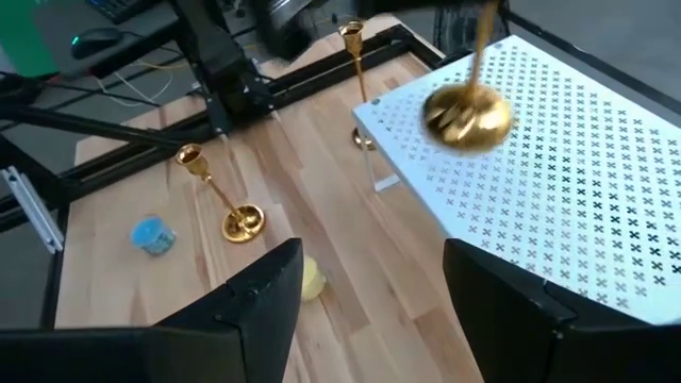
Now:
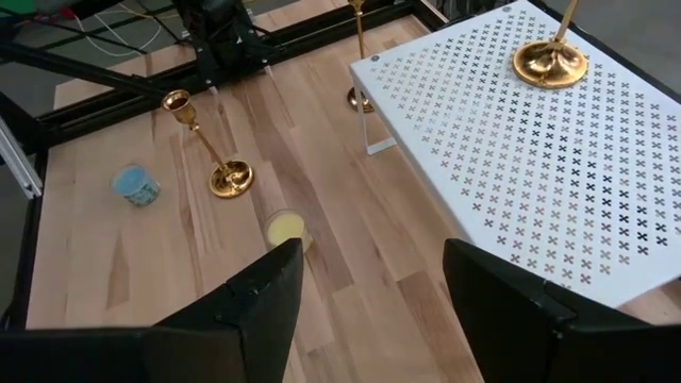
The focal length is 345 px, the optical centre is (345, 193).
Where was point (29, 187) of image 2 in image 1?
[51, 242]
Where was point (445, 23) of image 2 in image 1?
[442, 59]
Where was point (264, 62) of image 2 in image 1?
[270, 107]
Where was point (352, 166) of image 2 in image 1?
[361, 204]
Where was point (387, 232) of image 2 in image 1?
[400, 268]
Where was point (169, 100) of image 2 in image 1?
[182, 154]
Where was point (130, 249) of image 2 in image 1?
[147, 299]
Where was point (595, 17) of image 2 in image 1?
[590, 36]
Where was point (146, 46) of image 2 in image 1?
[159, 96]
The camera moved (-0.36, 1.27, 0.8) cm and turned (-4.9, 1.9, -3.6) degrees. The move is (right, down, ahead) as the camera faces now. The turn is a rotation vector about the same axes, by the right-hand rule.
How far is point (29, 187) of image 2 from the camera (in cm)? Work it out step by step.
Same point in image 1: (51, 242)
Lens distortion: small
With the camera's turn undone = (51, 242) rotated by (4.9, -1.9, 3.6) degrees = (31, 194)
Parallax in y = 194 - 187 = 7 px, too small to triangulate
Depth ≈ 54.9 cm
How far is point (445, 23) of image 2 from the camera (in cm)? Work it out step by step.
Same point in image 1: (442, 59)
Lens distortion: small
With the camera's turn undone = (442, 59) rotated by (4.9, -1.9, 3.6) degrees = (442, 32)
Parallax in y = 32 - 23 = 9 px, too small to triangulate
Depth ≈ 63.9 cm
